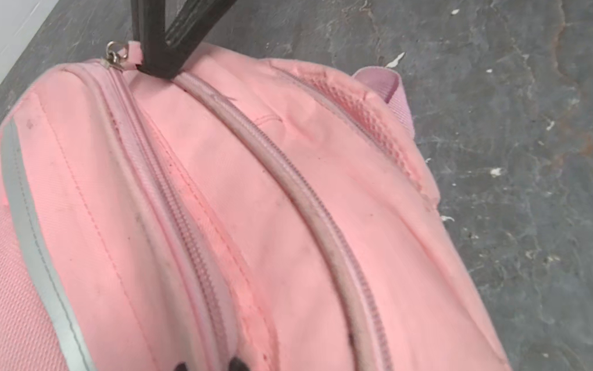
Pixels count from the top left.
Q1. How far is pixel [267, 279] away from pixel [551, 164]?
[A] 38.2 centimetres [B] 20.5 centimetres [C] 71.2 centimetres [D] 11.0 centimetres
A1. [B]

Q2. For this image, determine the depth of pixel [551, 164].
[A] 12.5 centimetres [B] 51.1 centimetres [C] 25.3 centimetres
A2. [C]

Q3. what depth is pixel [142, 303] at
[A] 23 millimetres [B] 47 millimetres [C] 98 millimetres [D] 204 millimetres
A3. [C]

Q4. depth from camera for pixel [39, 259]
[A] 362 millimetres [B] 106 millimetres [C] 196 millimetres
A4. [B]

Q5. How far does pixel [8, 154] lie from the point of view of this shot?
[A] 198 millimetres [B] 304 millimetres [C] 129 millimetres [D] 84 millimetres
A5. [C]

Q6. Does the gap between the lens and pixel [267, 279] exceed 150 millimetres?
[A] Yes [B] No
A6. [B]

